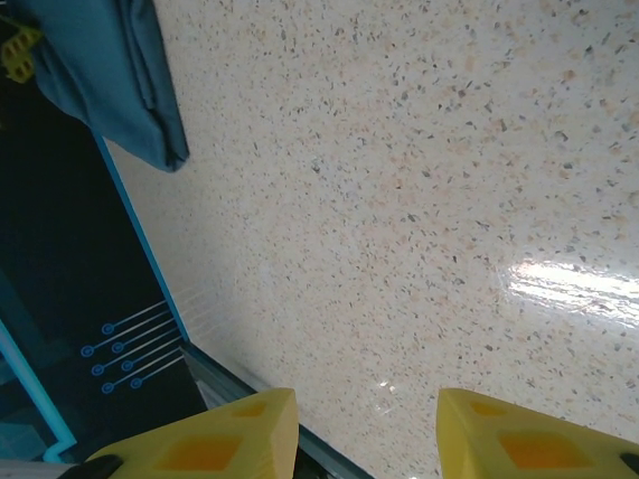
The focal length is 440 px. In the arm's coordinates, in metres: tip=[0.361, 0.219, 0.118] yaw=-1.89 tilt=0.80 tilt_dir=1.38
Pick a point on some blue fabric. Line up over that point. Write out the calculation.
Blue fabric: pixel (101, 62)
Going straight down, the gripper lands at: (577, 230)
Error right in the picture ~ -0.395 m
Error up in the picture ~ 0.021 m
Picture right, in the arm's axes = (cos(yaw), sin(yaw)) = (cos(-1.89), sin(-1.89)) = (-0.314, -0.949)
Picture up, in the arm's axes = (-sin(yaw), cos(yaw)) = (0.949, -0.314)
Move = error right * picture right + error up * picture up = -0.395 * (-0.314, -0.949) + 0.021 * (0.949, -0.314) = (0.144, 0.368) m
Goal = tip + move = (0.361, 0.219) + (0.144, 0.368) = (0.505, 0.587) m
Distance to move = sqrt(0.144**2 + 0.368**2) = 0.395 m
Already lined up (within 0.02 m)? 0.395 >= 0.02, so no
